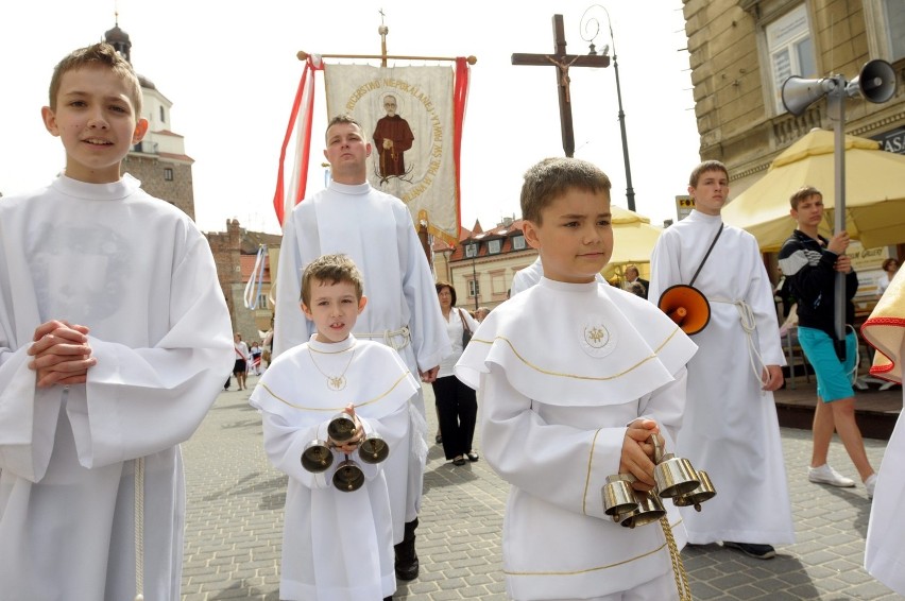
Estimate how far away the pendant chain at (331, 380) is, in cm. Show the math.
Opposite edges: (308, 354), (355, 354)
Real size ≈ 21.7 cm
Size in pixels = 355 − 308 = 47 px
Focal length ≈ 700 px
Depth = focal length × real size ÷ size in pixels = 700 × 21.7 ÷ 47 = 323.2 cm
